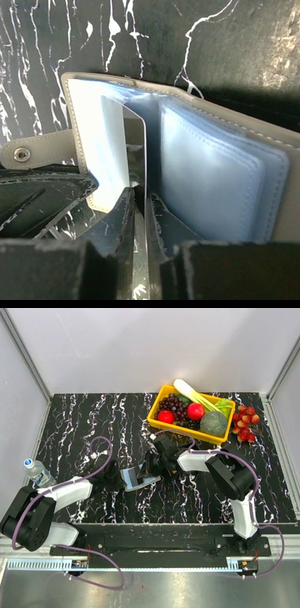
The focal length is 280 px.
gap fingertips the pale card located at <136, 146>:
1.2 inches
